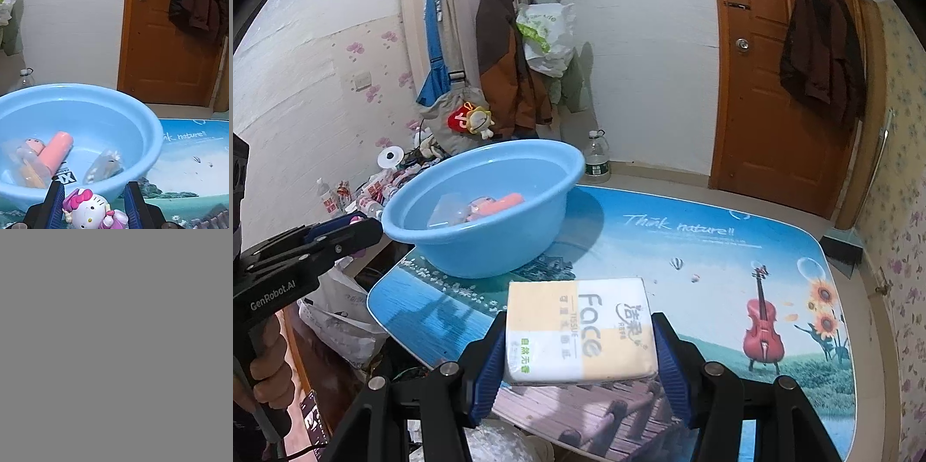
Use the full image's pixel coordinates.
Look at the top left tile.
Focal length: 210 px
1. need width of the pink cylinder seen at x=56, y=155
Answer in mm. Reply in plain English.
From the image, the width of the pink cylinder seen at x=56, y=155 is estimated at 34 mm.
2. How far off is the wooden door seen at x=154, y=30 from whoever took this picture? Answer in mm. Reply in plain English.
Looking through the camera, the wooden door seen at x=154, y=30 is about 1417 mm away.
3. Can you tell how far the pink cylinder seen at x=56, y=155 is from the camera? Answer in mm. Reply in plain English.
The distance from the camera to the pink cylinder seen at x=56, y=155 is 314 mm.
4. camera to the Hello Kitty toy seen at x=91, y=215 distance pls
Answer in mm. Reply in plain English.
From the viewpoint of this photo, the Hello Kitty toy seen at x=91, y=215 is 104 mm away.
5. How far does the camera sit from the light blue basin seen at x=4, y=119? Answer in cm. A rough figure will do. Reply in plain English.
The light blue basin seen at x=4, y=119 is at a depth of 31 cm.
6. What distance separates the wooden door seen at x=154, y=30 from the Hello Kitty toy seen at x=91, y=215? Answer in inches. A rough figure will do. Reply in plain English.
The Hello Kitty toy seen at x=91, y=215 lies at a distance from the wooden door seen at x=154, y=30 of about 63 in.
